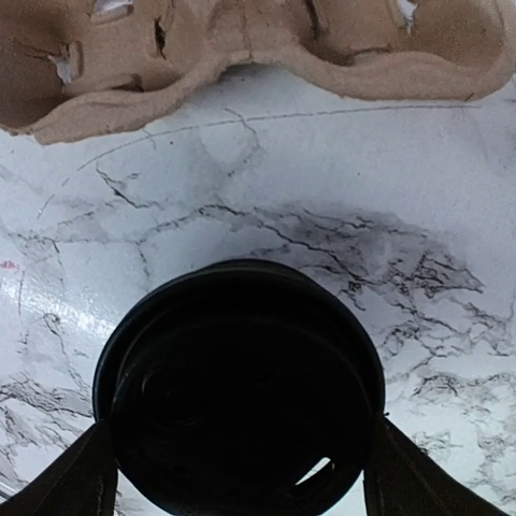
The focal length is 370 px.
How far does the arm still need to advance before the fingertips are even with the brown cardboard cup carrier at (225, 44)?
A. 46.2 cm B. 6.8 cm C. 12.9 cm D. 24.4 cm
B
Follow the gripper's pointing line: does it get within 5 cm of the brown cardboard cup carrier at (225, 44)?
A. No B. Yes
A
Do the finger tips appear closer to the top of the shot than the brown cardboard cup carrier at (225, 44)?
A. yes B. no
B
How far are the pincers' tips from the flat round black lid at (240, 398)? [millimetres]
17 mm
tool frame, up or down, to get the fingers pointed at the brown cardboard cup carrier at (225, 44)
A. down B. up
B
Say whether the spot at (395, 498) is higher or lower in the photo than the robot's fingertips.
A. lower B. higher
A
